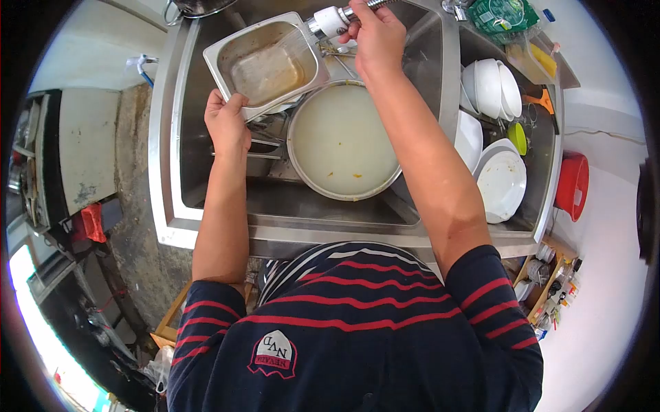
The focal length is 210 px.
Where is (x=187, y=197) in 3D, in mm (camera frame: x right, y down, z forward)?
(-291, -26, 357)

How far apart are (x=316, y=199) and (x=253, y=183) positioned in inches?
8.23

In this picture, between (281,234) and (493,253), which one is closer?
(493,253)

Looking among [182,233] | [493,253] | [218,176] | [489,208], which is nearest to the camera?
[493,253]

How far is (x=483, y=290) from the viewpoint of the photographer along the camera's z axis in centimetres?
18.6

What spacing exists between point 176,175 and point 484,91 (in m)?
0.72

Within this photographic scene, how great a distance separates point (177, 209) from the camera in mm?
356

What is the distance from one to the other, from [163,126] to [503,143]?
0.83m

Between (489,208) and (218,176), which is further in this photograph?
(489,208)

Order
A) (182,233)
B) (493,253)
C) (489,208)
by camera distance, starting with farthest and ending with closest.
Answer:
(489,208) → (182,233) → (493,253)

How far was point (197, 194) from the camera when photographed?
36.7 centimetres

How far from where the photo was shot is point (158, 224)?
0.34 m

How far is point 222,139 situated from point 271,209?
0.39 meters

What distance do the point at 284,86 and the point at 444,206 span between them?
0.36m

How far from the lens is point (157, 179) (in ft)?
1.02

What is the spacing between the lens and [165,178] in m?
0.32

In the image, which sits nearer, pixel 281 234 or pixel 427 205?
pixel 427 205

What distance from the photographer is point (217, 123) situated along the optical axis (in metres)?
0.26

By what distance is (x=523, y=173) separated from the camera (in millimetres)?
450

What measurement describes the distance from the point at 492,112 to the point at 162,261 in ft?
7.55

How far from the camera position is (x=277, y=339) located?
177 mm

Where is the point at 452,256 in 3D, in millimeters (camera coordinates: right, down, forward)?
(163, 61, 247)

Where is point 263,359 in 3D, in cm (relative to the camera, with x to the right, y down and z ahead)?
(-6.4, 13.9, 15.5)
